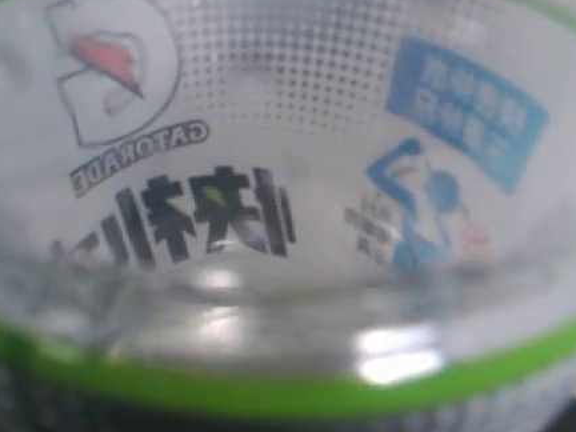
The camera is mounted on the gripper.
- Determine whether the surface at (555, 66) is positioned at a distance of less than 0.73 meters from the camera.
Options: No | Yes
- Yes
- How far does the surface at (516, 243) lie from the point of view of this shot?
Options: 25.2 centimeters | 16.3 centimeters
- 25.2 centimeters
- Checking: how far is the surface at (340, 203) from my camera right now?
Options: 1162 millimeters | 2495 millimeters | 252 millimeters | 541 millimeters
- 252 millimeters
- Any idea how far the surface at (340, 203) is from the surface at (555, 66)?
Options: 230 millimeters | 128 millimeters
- 128 millimeters
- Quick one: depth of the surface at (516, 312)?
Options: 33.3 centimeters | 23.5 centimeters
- 23.5 centimeters
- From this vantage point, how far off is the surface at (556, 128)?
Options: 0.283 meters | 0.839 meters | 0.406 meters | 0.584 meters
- 0.283 meters
